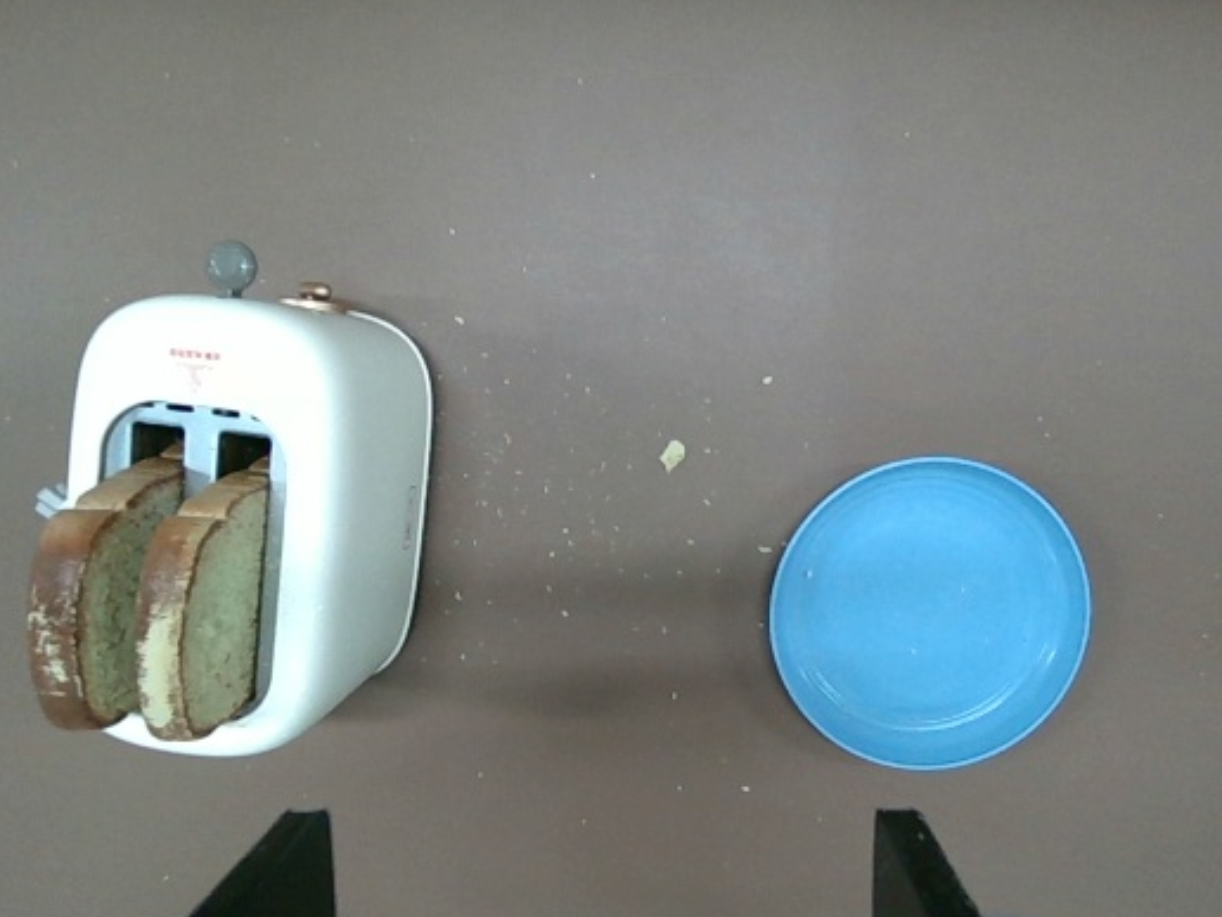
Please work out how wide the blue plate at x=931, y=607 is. Roughly 19.6 centimetres.
